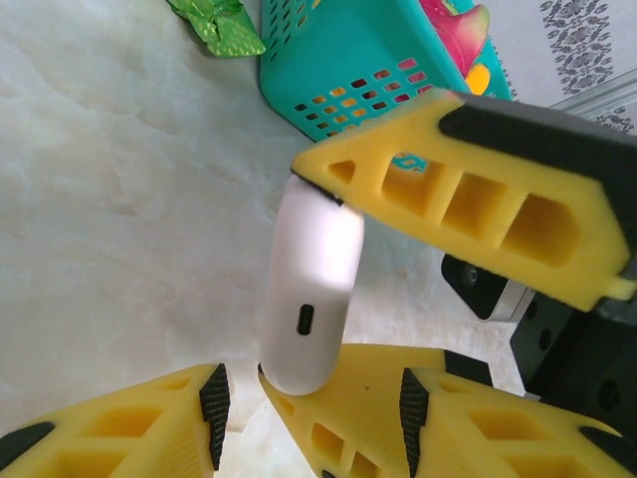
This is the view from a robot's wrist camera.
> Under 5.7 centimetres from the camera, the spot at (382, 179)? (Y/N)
N.
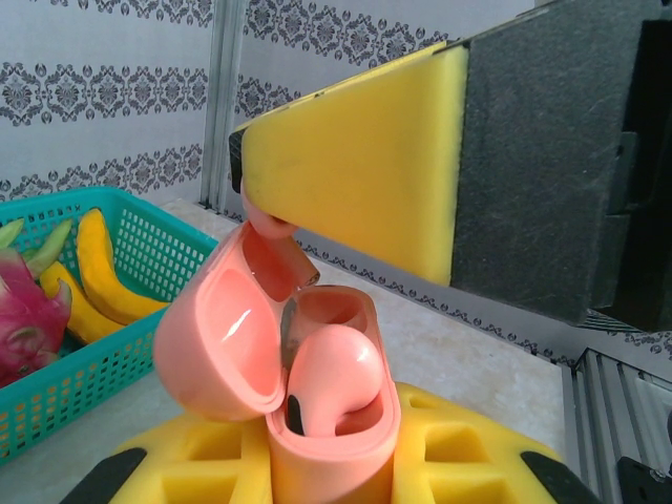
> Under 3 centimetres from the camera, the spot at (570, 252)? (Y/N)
N.
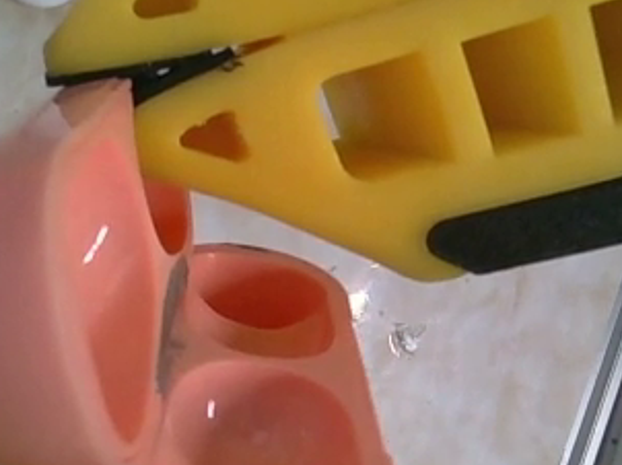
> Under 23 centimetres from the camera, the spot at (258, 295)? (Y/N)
Y.
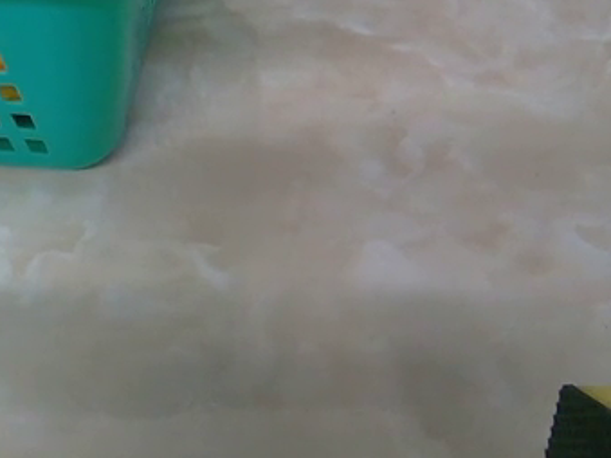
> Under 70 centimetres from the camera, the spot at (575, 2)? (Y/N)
Y.
